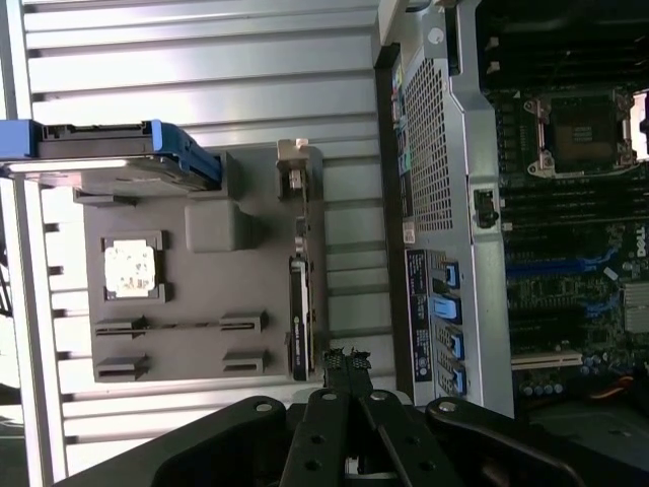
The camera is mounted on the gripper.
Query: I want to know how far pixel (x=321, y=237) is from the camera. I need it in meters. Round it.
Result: 0.37
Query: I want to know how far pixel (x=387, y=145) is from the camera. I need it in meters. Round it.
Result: 0.35
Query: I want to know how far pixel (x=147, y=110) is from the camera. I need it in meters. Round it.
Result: 0.37
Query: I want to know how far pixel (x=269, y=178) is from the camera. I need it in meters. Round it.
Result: 0.37
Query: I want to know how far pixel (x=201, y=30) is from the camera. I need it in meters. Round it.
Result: 0.36
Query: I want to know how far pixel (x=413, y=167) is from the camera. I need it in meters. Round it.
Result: 0.31
